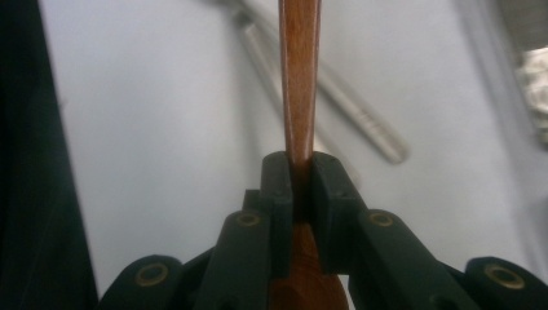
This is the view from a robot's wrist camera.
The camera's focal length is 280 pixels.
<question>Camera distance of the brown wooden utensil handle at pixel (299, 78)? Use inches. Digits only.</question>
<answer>3.5</answer>
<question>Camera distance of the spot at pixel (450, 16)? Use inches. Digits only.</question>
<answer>6.8</answer>
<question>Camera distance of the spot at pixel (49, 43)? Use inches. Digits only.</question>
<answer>5.8</answer>
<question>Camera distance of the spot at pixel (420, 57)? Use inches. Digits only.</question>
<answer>6.6</answer>
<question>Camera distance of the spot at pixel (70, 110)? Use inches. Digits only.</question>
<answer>5.7</answer>
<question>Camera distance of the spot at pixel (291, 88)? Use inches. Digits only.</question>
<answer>3.5</answer>
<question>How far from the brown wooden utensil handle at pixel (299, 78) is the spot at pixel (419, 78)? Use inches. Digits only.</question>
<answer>4.5</answer>
